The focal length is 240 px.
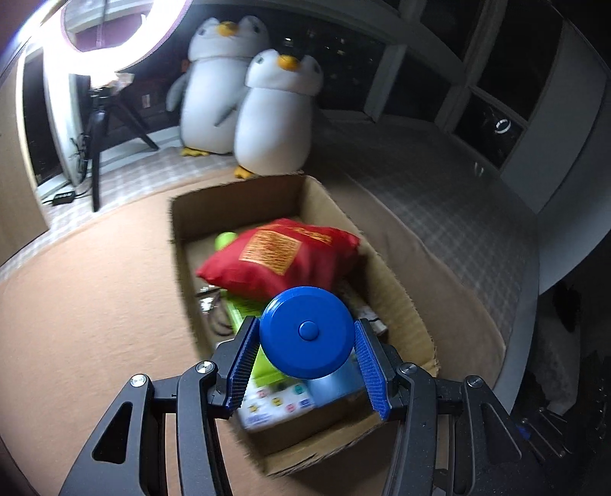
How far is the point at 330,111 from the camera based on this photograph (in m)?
0.63

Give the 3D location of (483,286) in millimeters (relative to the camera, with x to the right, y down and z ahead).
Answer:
(311, 47, 326)

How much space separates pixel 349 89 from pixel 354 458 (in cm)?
86.3

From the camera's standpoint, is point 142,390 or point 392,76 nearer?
point 142,390

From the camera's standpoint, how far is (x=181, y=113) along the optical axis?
32.4 centimetres

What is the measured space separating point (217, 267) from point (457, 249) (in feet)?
1.30

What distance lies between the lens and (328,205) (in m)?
0.26

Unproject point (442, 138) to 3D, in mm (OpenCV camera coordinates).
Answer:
(676, -604, 911)

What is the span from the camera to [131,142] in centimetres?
34.6

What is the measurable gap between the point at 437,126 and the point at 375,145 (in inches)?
34.73

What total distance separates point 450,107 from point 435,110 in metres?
0.11

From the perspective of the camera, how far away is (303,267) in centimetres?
17.5

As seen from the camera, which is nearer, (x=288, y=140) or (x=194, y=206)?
(x=194, y=206)

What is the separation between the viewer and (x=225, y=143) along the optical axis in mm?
364

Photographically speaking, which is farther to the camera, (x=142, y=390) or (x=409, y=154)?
(x=409, y=154)

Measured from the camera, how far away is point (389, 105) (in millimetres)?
765

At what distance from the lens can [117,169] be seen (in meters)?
0.32

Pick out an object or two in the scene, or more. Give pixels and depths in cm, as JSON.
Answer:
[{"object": "cardboard box", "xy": [396, 290], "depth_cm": 20.5}, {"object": "blue round lidded container", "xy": [306, 332], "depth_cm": 10.4}, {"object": "red pouch", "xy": [279, 260], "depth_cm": 17.0}]
